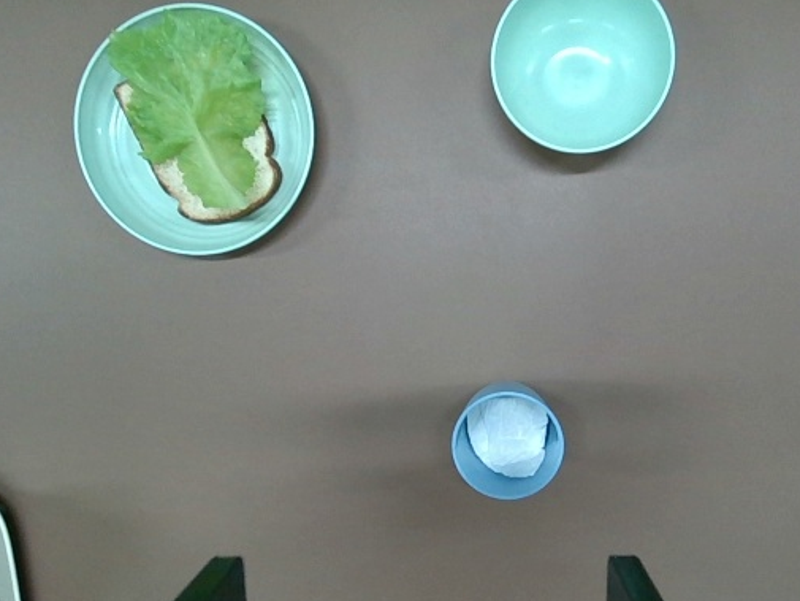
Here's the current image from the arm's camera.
the blue cup located at column 491, row 484 along-axis distance ahead of gripper ... 12 in
TCP lateral offset to the blue cup located at column 491, row 484 ... right: 1 in
